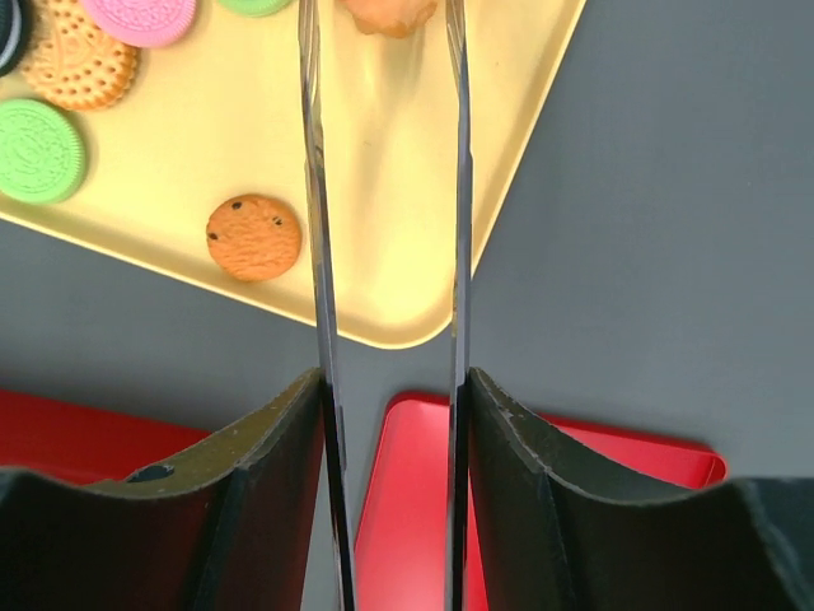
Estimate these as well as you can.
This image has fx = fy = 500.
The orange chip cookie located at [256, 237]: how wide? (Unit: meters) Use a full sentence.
A grasp on the orange chip cookie located at [256, 237] requires a jaw opening of about 0.044 meters.
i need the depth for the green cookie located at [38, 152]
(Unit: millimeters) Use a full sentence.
The green cookie located at [38, 152] appears at a camera distance of 214 millimeters.
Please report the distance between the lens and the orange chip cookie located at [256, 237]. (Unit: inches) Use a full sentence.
The orange chip cookie located at [256, 237] is at a depth of 9.1 inches.
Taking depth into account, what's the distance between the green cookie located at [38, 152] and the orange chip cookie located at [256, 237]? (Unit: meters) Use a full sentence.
The distance of the green cookie located at [38, 152] from the orange chip cookie located at [256, 237] is about 0.098 meters.
